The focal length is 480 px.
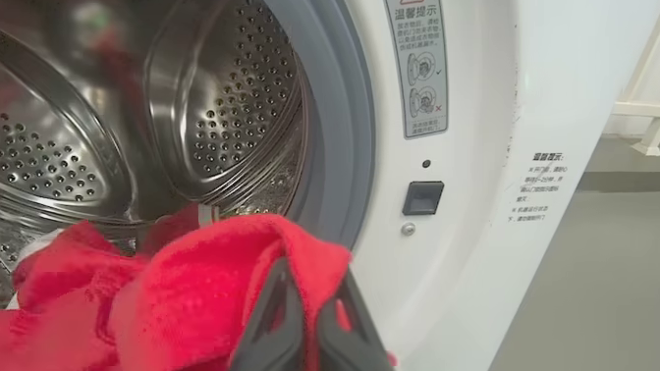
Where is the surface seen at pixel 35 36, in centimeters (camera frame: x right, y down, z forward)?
(-31.4, -15.9, 50.2)

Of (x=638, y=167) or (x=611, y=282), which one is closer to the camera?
(x=611, y=282)

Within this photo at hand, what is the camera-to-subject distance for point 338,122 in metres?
0.243

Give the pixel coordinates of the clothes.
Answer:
(103, 357)

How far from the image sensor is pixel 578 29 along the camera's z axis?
0.789 feet

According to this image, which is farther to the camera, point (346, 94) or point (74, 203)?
point (74, 203)

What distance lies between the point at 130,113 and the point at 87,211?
0.482 feet

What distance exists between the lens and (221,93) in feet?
1.871

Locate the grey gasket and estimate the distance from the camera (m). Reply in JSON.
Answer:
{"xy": [339, 92], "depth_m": 0.235}

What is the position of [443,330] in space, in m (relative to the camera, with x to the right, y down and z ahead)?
(0.080, 0.102, 0.329)

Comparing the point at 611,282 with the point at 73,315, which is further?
the point at 611,282

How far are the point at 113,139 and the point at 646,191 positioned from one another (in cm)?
162.8

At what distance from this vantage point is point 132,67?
1.770ft

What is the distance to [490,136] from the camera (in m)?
0.268

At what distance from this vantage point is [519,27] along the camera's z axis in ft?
0.756

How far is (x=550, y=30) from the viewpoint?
0.774 feet

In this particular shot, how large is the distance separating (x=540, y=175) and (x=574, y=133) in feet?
0.093

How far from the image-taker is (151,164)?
1.949 ft

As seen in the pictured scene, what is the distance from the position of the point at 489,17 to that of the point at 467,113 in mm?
51
